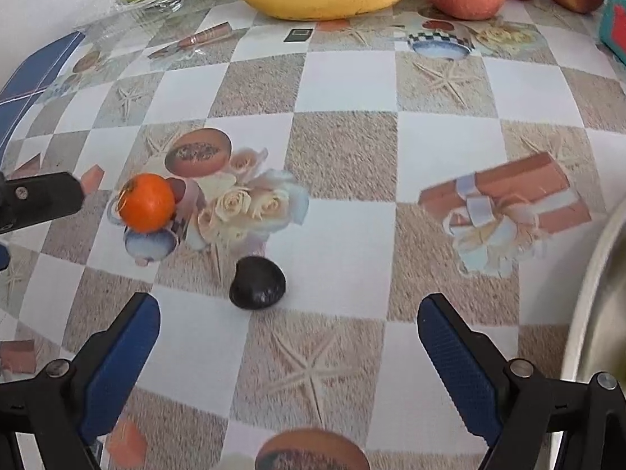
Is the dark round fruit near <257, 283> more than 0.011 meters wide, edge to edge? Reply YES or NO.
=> YES
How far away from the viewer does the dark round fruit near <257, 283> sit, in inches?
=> 6.1
